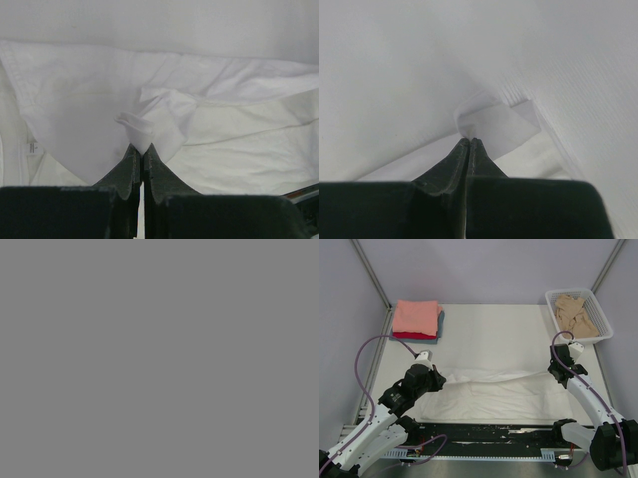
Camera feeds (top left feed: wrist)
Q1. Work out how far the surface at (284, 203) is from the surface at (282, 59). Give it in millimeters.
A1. 472

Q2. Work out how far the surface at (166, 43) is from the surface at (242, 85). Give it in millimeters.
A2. 152

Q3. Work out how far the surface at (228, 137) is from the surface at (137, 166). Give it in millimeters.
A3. 292

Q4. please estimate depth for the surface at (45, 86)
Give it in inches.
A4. 9.6

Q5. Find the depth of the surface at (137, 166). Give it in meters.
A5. 0.100

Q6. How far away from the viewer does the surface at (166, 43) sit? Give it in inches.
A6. 12.6

